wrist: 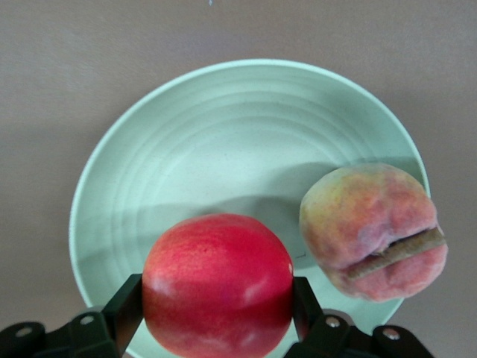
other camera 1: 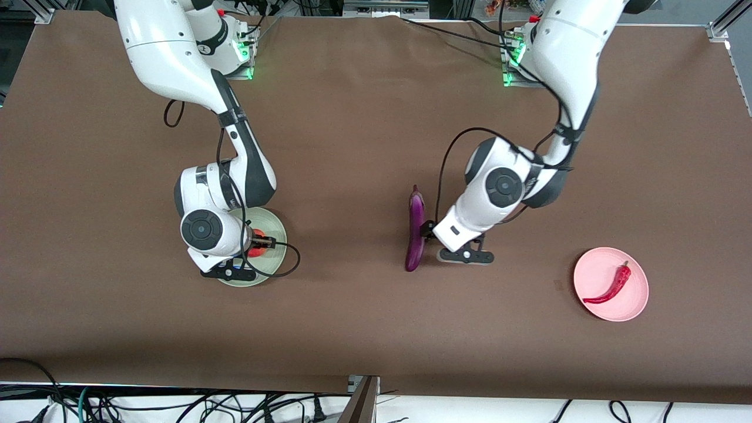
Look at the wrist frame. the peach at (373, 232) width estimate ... 7 cm.
